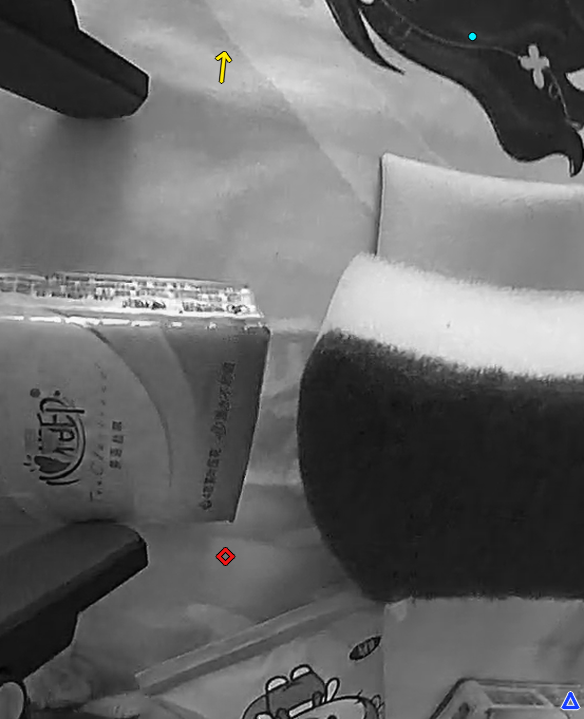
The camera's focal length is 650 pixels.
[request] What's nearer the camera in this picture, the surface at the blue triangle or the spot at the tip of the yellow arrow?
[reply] spot at the tip of the yellow arrow
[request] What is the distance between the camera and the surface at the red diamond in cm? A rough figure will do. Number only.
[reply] 15
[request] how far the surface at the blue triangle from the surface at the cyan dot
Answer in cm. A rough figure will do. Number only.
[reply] 20
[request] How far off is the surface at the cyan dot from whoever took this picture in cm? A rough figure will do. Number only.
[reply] 14
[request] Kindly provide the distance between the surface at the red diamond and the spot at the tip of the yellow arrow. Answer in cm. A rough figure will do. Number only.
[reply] 11
